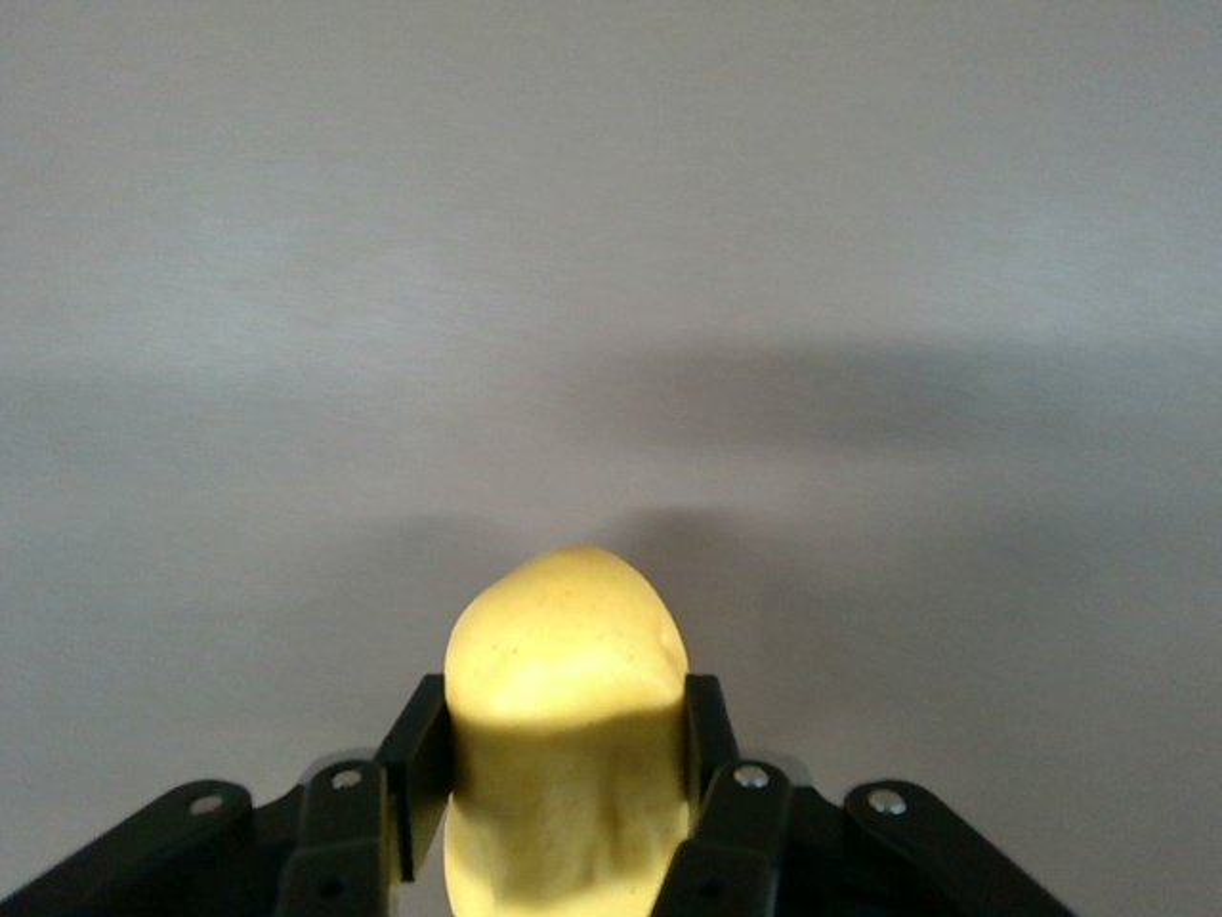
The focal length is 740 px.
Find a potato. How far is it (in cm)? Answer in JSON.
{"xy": [566, 660], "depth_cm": 13.4}
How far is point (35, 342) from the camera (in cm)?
21.3
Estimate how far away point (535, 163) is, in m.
0.20
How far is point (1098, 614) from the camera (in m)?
0.21
